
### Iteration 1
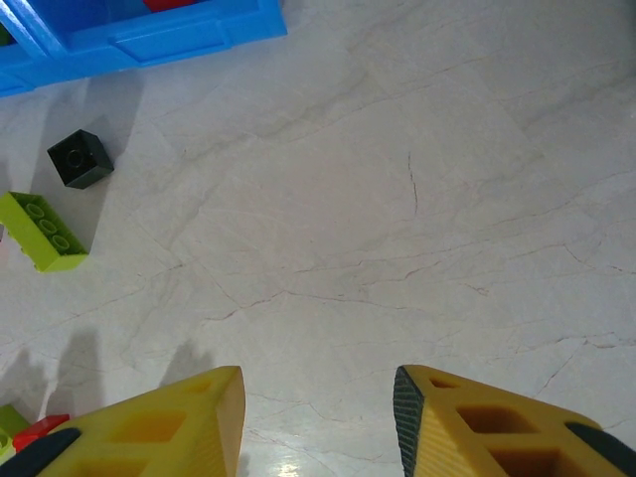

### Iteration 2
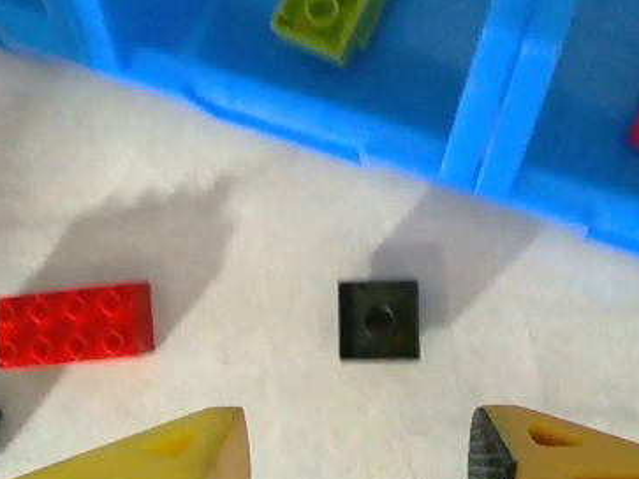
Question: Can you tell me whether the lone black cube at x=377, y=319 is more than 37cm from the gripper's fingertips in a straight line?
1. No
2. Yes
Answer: 1

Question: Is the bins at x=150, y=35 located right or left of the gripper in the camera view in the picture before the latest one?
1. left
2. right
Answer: 1

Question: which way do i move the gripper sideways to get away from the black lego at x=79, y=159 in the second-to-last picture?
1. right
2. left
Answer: 1

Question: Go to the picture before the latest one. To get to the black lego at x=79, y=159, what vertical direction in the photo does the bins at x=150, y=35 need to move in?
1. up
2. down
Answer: 2

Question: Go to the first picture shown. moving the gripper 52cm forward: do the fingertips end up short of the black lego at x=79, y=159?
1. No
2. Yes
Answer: 1

